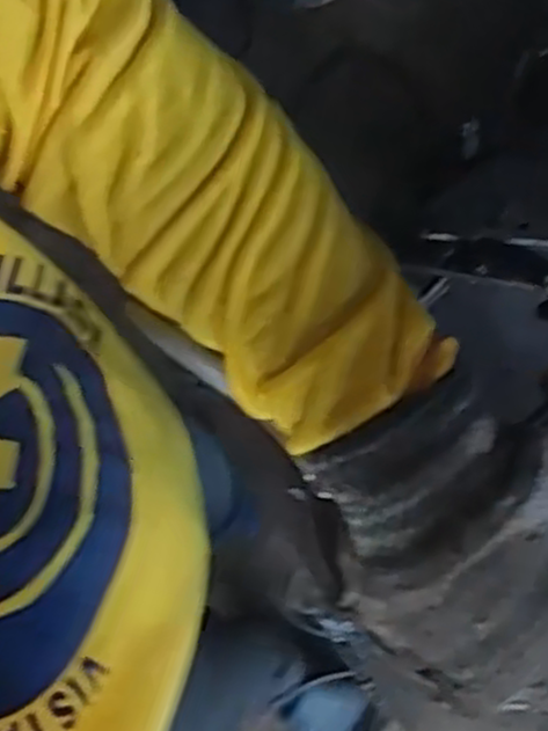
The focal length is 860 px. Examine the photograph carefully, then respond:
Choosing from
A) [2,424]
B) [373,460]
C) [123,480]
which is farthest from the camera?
[123,480]

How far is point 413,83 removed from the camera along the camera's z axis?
1502 mm

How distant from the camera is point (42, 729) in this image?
1.052ft

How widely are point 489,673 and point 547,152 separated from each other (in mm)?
359

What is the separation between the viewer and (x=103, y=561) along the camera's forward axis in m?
0.370

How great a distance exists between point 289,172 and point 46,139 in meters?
0.083

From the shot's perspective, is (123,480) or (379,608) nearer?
(379,608)

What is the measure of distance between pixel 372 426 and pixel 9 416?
133mm

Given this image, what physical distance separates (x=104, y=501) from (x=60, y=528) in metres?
0.026

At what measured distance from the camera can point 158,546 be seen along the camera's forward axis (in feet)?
1.303

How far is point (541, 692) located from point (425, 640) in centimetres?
5.8

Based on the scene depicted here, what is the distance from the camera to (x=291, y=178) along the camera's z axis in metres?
0.318

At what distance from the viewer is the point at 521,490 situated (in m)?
0.311

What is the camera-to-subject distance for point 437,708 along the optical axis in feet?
1.465

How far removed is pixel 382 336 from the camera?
30.9 centimetres

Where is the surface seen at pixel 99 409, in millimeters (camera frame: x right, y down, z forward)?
(-70, 17, 373)

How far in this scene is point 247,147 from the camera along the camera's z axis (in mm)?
316

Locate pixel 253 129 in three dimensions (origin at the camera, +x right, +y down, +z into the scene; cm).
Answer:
(-0.7, -8.7, 31.8)

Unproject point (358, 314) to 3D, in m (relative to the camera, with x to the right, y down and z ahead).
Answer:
(0.031, -0.019, 0.309)

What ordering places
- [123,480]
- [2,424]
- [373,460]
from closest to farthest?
[373,460] → [2,424] → [123,480]

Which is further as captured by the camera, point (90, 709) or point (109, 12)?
point (90, 709)

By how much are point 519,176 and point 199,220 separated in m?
0.292
